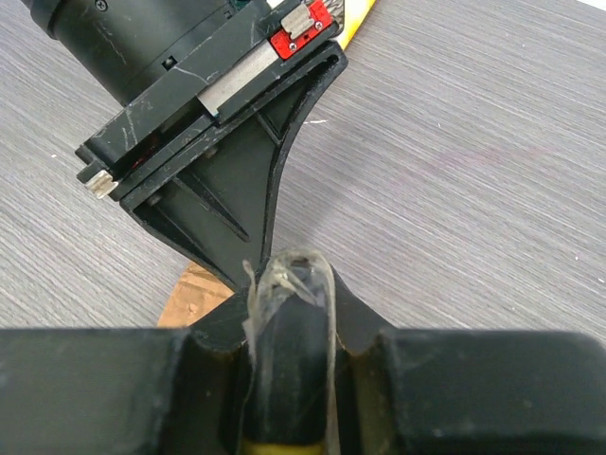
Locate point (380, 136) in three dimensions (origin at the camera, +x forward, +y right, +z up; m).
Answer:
(0.324, 0.066, 0.079)

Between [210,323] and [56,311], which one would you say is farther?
[56,311]

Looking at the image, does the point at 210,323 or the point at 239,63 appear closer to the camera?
the point at 210,323

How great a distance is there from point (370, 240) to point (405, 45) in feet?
0.738

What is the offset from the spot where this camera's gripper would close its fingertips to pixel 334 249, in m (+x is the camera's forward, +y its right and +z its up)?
(0.126, 0.025, 0.001)

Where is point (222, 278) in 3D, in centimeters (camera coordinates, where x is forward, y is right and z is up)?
(17.4, -3.8, -2.4)

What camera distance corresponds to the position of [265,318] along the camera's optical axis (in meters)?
0.073

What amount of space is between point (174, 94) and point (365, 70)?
28.8cm

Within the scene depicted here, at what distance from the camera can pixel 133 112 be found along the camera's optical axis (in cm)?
11.2

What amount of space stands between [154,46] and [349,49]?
300 millimetres

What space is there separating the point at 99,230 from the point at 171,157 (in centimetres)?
18.1

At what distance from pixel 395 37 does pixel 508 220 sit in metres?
0.223

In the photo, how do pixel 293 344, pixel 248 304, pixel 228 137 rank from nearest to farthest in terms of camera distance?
pixel 293 344 < pixel 248 304 < pixel 228 137

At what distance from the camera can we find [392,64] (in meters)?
0.365

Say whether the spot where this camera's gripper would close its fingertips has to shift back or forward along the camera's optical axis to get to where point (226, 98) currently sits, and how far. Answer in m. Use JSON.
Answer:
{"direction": "back", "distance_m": 0.030}

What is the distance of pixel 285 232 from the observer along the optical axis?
11.02 inches

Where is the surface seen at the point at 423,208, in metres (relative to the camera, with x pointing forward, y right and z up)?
(0.294, 0.095, 0.015)

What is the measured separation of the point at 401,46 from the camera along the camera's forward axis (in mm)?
377

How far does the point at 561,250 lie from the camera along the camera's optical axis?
0.281 metres

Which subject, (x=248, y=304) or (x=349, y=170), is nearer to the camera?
(x=248, y=304)

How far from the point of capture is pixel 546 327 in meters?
0.254

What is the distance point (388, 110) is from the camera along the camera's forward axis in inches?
13.31

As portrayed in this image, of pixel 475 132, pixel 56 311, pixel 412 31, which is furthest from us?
pixel 412 31

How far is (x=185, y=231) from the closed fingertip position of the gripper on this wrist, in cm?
5.3

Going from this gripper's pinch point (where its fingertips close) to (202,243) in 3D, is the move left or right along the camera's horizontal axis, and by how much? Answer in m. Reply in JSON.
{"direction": "left", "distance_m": 0.043}

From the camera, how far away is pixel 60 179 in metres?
0.294

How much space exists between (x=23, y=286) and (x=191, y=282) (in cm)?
15.6
